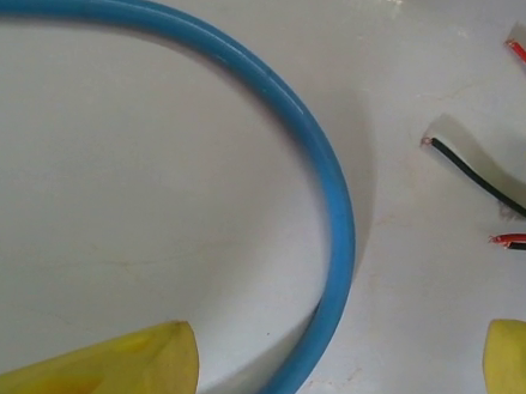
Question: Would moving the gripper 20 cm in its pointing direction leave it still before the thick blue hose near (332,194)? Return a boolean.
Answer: false

